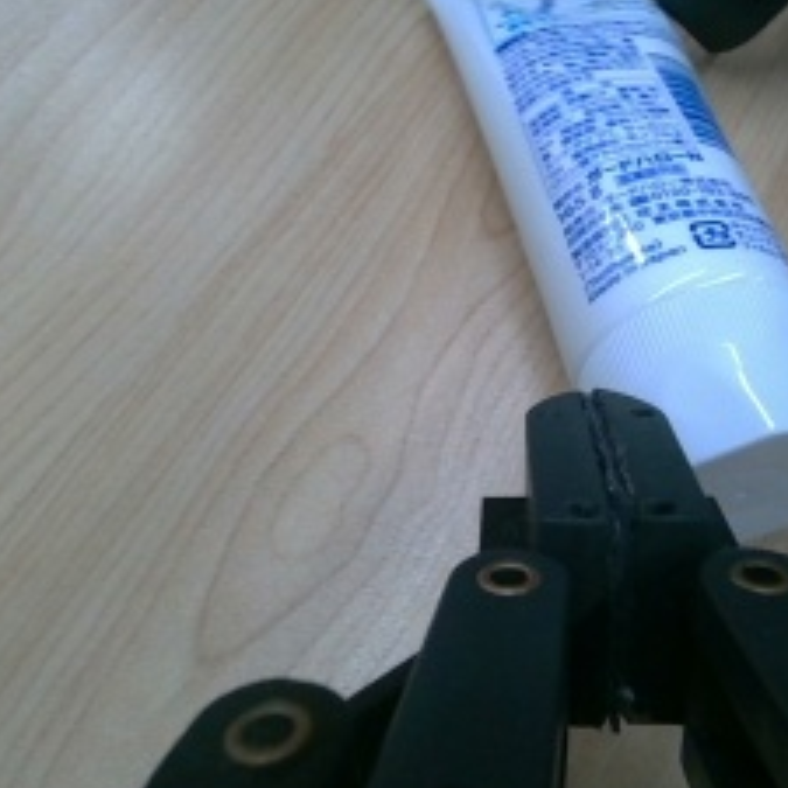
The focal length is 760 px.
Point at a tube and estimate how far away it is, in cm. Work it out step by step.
Pixel: (670, 285)
Endpoints: (540, 290), (755, 197)
Size in the image = √((755 − 540)² + (290 − 197)²) = 234 px
Physical size ≈ 4.2 cm
Depth = focal length × physical size / size in the image = 760 × 4.2 / 234 = 13.6 cm
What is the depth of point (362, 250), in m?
0.16
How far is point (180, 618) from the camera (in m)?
0.12
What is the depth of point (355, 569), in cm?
12.9
